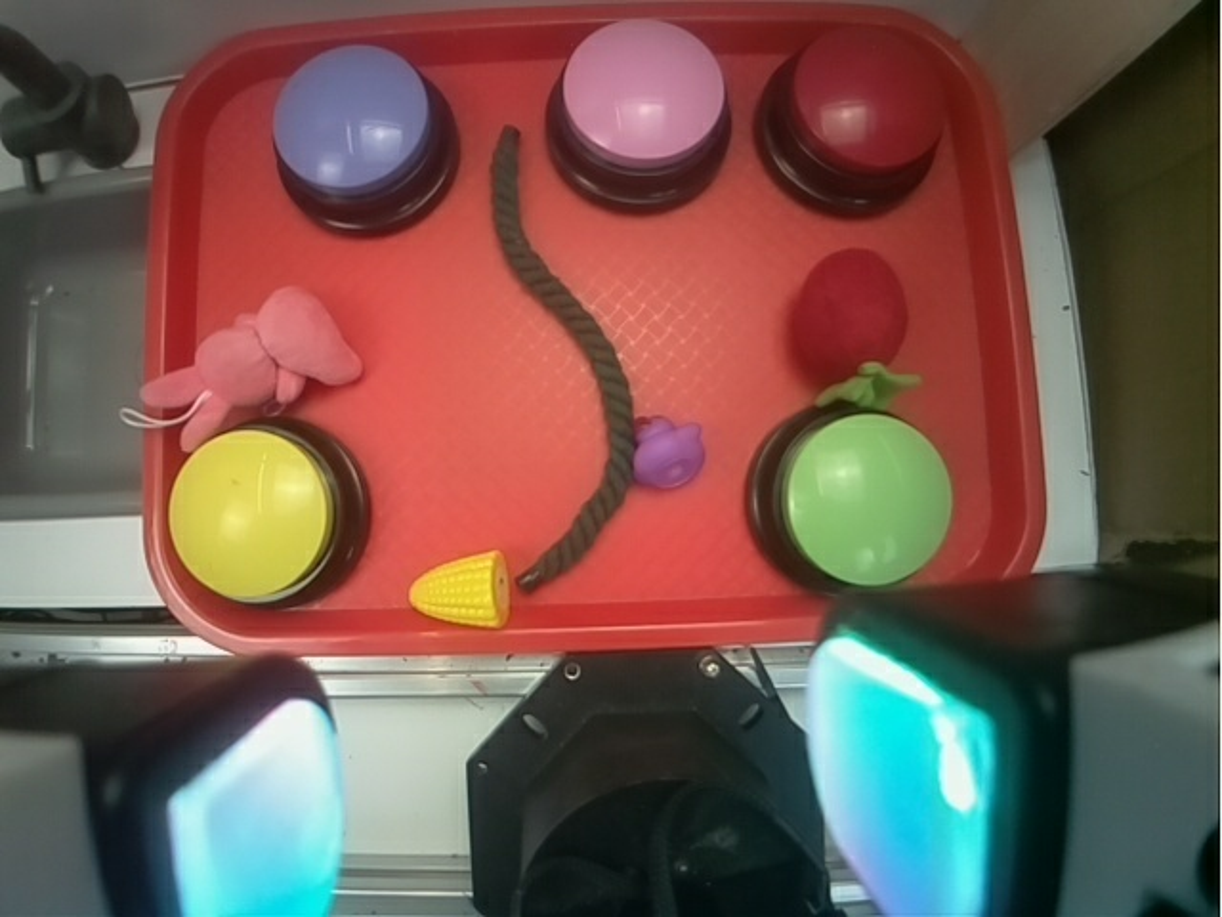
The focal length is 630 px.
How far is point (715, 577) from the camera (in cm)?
28.7
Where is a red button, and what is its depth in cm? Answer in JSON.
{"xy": [863, 100], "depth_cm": 26.6}
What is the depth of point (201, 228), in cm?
29.5
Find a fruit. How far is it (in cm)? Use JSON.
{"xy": [848, 314], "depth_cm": 25.8}
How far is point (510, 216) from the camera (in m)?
0.292
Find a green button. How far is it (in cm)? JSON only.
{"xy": [863, 493], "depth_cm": 25.3}
